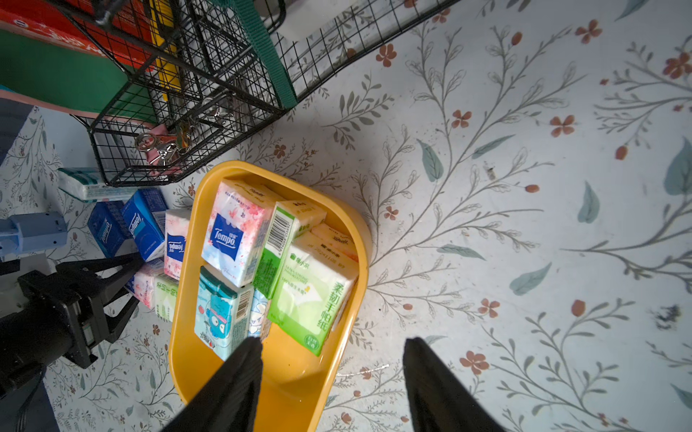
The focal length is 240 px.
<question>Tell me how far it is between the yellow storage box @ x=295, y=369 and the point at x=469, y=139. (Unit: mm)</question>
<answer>Just about 278 mm.</answer>
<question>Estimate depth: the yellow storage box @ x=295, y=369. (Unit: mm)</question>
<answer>Its depth is about 272 mm.</answer>
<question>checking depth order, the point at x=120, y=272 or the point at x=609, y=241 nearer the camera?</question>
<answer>The point at x=609, y=241 is closer to the camera.</answer>
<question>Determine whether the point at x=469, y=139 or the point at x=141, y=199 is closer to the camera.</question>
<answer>The point at x=469, y=139, it seems.</answer>
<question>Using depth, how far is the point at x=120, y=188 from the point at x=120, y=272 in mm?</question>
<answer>That's roughly 99 mm.</answer>
